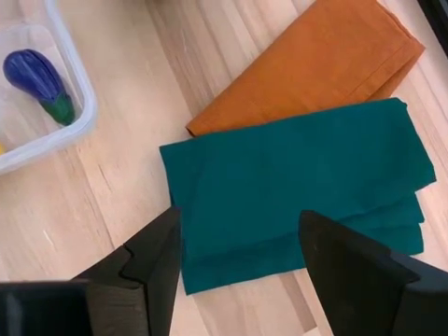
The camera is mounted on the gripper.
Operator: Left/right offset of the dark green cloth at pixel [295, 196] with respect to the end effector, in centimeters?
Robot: right: 6.6 cm
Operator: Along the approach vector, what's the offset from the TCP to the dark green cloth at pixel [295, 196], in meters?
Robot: around 0.149 m
